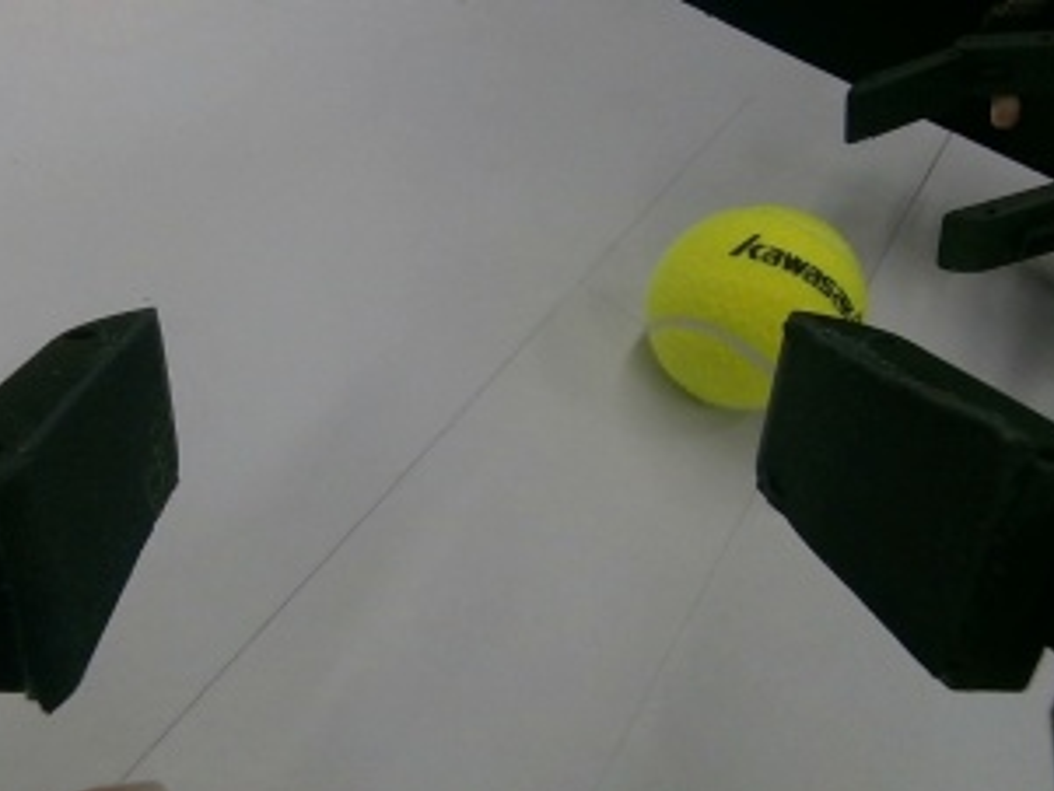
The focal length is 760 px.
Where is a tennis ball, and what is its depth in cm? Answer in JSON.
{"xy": [761, 264], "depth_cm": 22.3}
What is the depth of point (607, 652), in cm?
21.2
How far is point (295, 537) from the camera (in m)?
0.215
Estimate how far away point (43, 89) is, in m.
0.304
